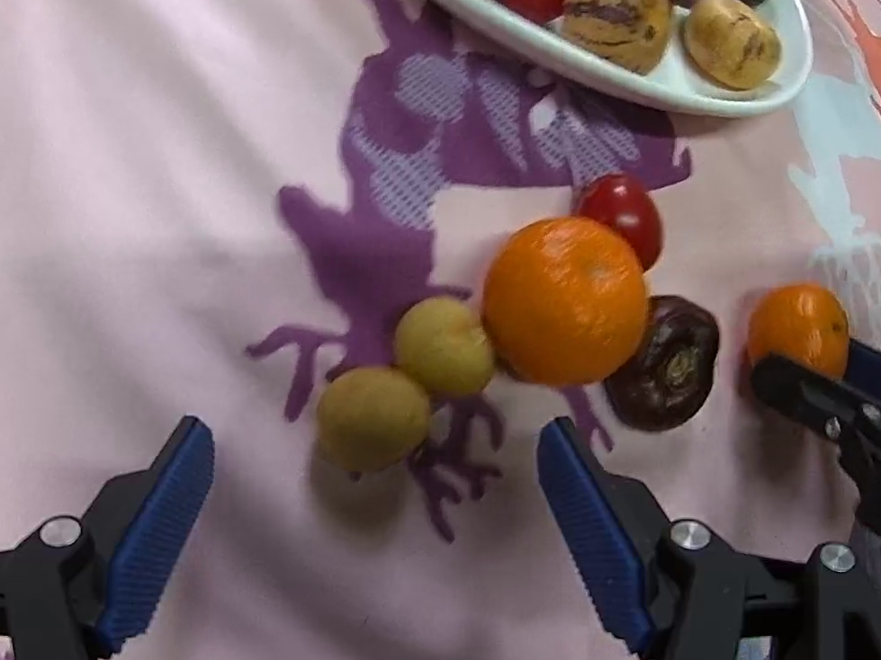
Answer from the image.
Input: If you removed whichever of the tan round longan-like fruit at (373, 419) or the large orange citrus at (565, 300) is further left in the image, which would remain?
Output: The large orange citrus
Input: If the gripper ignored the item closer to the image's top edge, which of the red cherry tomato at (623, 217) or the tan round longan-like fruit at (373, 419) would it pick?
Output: The tan round longan-like fruit
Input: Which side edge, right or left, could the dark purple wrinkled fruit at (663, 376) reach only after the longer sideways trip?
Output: Left
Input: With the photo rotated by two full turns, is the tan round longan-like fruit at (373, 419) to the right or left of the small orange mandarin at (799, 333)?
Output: Left
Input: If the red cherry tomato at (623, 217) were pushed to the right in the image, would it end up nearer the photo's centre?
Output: No
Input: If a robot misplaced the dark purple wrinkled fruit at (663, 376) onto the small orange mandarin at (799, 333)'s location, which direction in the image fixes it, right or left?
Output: Left
